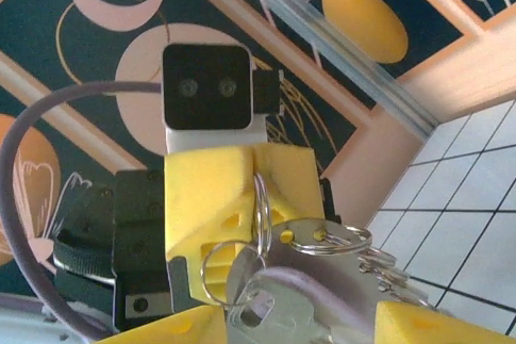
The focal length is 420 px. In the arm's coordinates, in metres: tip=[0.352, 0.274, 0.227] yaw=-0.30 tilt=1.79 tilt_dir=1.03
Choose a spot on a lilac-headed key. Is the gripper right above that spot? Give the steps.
Lilac-headed key: pixel (326, 300)
Going straight down, the gripper lands: below the image
Error right in the image ~ 0.003 m
Error up in the image ~ 0.014 m
Image right, in the arm's axes = (cos(yaw), sin(yaw)) = (cos(-0.30), sin(-0.30)) = (0.955, -0.296)
Image up, in the arm's axes = (-sin(yaw), cos(yaw)) = (0.296, 0.955)
Move = error right * image right + error up * image up = 0.003 * (0.955, -0.296) + 0.014 * (0.296, 0.955) = (0.007, 0.012) m
New position = tip + move = (0.352, 0.274) + (0.007, 0.012) = (0.359, 0.286) m
Distance to move = sqrt(0.007**2 + 0.012**2) = 0.014 m
Lined up (within 0.02 m)? 0.014 < 0.02, so yes
